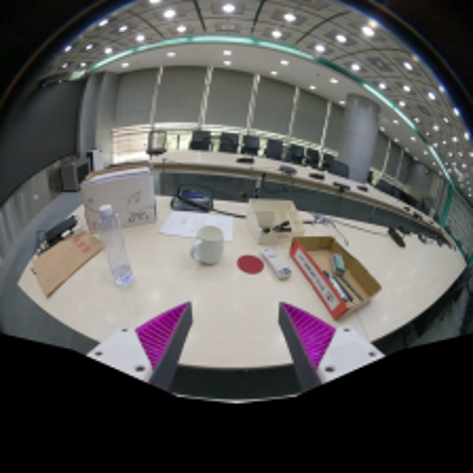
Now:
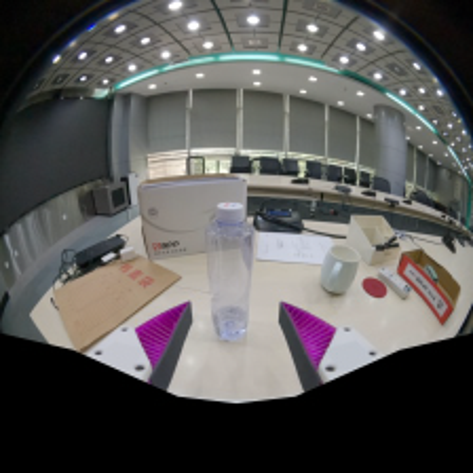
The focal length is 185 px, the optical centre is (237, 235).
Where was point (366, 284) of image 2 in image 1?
[242, 259]
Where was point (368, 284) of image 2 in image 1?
[244, 260]
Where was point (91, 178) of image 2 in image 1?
[60, 156]
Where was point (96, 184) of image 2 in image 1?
[64, 161]
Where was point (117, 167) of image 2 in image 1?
[83, 144]
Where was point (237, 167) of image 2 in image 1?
[197, 142]
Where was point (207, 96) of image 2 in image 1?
[177, 73]
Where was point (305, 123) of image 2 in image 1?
[271, 103]
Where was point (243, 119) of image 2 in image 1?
[209, 95]
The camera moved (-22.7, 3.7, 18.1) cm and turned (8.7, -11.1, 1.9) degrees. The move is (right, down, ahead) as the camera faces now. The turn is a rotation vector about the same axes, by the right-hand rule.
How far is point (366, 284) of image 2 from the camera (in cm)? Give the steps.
Same point in image 1: (242, 259)
Lens distortion: too large to triangulate
Depth: about 41.9 cm
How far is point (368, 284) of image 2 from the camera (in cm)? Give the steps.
Same point in image 1: (244, 260)
Lens distortion: too large to triangulate
Depth: about 41.7 cm
